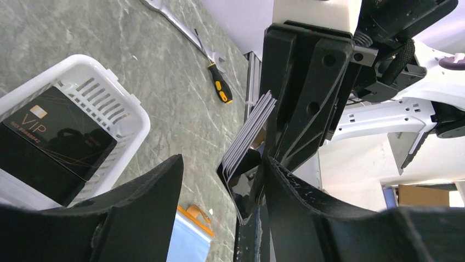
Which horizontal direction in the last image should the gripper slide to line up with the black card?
left
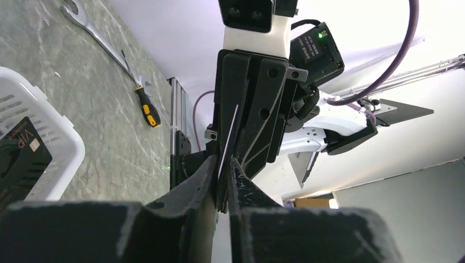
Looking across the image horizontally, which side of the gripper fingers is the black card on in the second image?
left
